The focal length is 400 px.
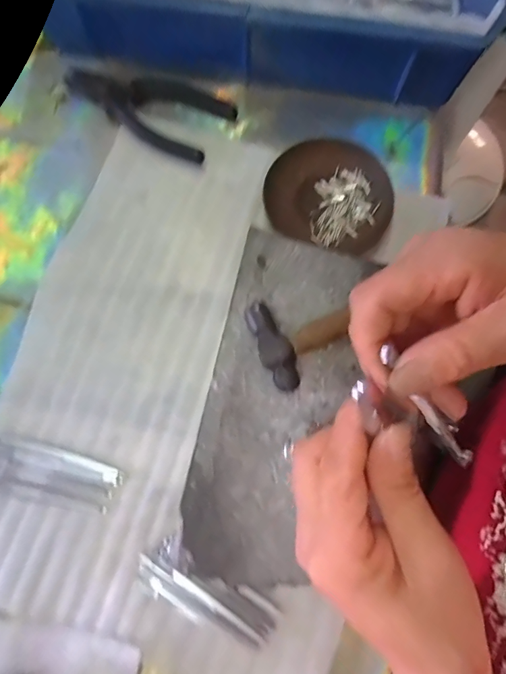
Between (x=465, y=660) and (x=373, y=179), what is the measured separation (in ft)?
1.149

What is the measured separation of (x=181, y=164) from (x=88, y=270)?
13.6 cm

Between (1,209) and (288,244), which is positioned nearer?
(288,244)

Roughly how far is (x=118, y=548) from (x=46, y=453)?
0.311 ft

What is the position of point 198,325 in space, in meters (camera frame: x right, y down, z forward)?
(-0.048, -0.010, 0.354)

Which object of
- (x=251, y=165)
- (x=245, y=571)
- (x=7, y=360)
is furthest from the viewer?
(x=251, y=165)

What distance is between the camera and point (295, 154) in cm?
37.4

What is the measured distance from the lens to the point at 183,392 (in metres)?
0.343

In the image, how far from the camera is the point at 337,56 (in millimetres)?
358

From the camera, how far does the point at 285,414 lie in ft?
0.930

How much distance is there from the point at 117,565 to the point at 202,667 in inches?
3.82

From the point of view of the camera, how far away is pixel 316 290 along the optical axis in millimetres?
302

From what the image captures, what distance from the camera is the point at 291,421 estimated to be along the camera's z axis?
0.282 meters

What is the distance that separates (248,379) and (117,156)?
0.255 metres

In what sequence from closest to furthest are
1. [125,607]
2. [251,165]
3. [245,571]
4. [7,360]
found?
1. [245,571]
2. [125,607]
3. [7,360]
4. [251,165]

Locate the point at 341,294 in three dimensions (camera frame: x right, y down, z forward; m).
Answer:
(0.067, -0.032, 0.304)

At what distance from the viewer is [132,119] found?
385 millimetres

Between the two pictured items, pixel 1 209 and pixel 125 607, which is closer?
pixel 125 607

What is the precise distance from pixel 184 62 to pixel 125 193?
0.477 ft

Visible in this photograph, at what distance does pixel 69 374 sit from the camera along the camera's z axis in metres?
0.340

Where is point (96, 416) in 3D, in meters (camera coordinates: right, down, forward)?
(-0.130, 0.066, 0.334)

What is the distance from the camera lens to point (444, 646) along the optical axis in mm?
158

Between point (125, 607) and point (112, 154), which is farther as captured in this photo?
point (112, 154)
